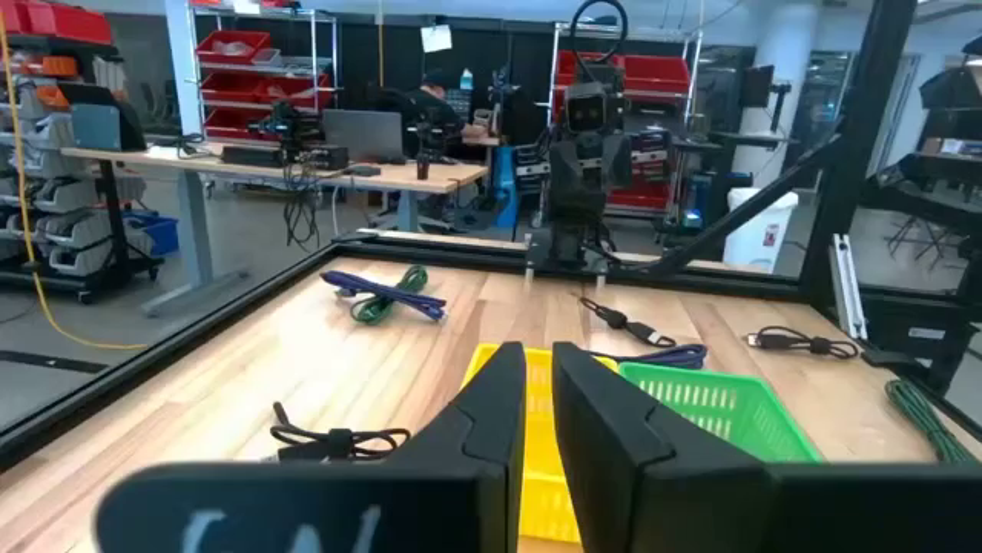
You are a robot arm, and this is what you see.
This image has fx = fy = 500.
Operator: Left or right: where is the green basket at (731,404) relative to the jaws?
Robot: Right
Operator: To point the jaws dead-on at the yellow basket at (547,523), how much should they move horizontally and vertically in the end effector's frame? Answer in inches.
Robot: 0.8 in right, 6.9 in down
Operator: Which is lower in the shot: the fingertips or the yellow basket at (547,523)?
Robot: The yellow basket at (547,523)
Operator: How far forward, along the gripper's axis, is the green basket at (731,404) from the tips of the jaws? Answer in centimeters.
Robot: Roughly 23.6 cm
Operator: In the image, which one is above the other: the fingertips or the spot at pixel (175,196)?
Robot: The spot at pixel (175,196)
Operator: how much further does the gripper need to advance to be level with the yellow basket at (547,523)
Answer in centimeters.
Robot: Roughly 12.6 cm
